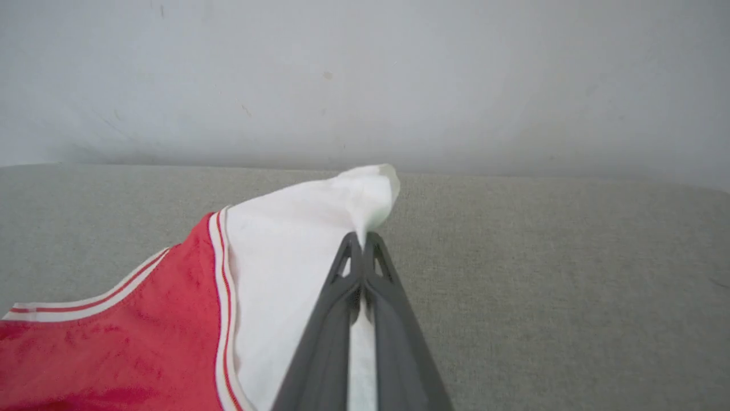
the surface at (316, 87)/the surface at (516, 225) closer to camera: the surface at (516, 225)
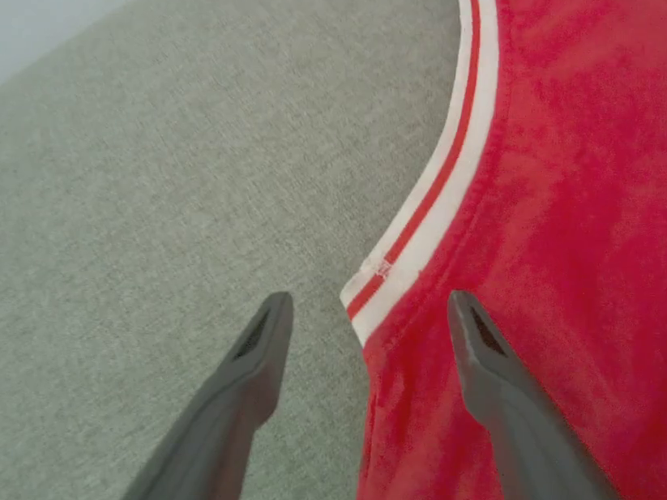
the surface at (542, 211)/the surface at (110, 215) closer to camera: the surface at (542, 211)
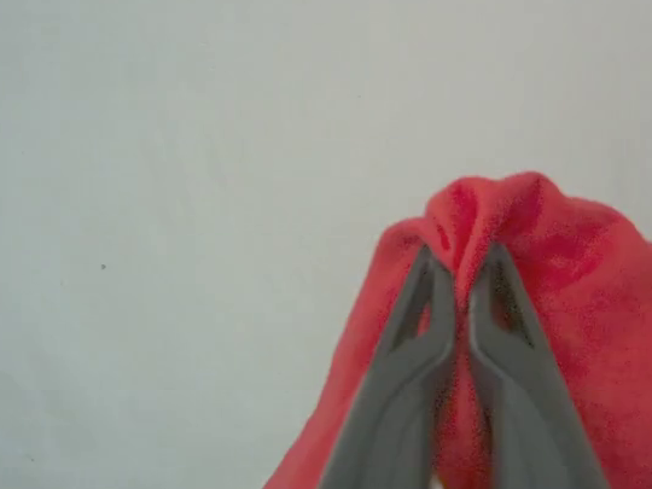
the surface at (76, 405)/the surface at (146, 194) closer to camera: the surface at (146, 194)
